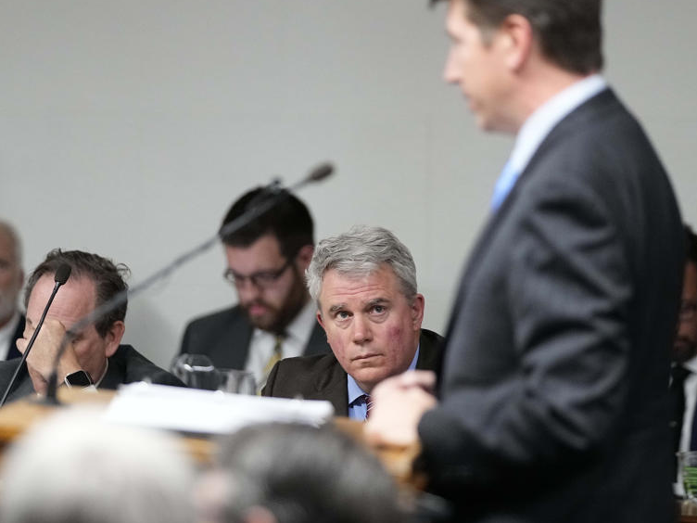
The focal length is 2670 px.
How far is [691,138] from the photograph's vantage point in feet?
34.7

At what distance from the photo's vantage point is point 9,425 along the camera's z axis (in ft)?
11.2

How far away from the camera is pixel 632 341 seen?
3.38 meters

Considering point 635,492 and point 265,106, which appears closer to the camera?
point 635,492

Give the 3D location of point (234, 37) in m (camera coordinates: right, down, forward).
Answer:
(-0.47, -0.93, 11.14)

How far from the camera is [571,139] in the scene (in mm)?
3420

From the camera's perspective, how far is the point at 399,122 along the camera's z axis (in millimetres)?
10871

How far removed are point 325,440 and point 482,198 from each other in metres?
7.82

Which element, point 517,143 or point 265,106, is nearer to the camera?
point 517,143

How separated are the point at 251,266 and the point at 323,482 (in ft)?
23.8

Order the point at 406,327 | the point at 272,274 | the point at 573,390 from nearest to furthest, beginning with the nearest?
1. the point at 573,390
2. the point at 406,327
3. the point at 272,274

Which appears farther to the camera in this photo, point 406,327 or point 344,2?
point 344,2

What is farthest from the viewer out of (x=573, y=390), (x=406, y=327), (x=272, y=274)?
(x=272, y=274)

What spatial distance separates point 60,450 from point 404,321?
462 cm

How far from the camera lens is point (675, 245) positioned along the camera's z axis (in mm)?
3570

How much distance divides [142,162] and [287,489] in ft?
27.7

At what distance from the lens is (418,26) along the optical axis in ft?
35.6

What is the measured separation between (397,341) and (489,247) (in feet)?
11.9

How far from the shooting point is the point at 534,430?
3.20m

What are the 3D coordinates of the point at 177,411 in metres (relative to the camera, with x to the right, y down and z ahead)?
(-0.23, 0.20, 3.60)

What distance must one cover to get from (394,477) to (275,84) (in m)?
7.92

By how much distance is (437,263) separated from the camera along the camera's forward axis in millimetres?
10822

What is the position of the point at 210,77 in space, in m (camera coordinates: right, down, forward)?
(-0.58, -0.77, 11.18)
